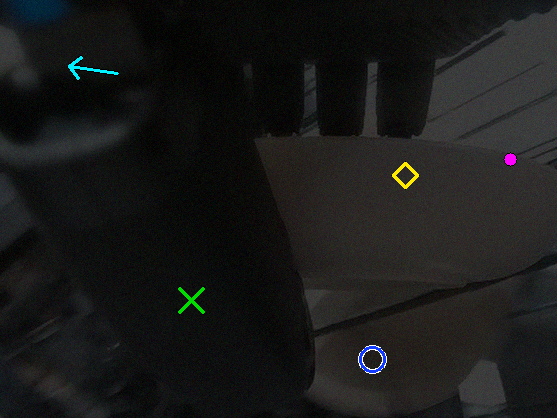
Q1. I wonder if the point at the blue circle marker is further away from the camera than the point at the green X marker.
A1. yes

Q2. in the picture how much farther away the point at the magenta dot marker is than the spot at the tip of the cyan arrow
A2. It's 5.5 cm farther away.

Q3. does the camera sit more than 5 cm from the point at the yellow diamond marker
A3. yes

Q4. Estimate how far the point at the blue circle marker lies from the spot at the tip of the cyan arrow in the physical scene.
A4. About 13.8 cm apart.

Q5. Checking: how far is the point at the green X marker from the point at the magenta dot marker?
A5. ~9.3 cm

